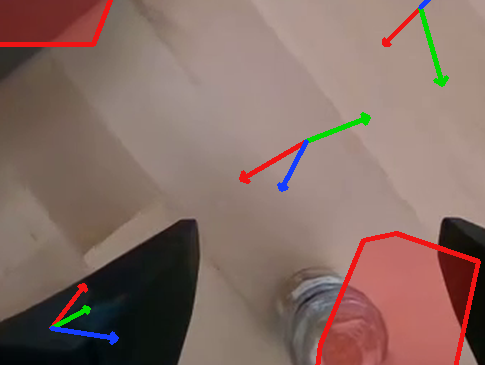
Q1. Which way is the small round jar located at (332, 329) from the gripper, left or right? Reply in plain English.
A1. Hmm, right.

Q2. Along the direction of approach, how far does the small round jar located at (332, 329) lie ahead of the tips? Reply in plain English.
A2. 4.8 centimetres from the fingertips.

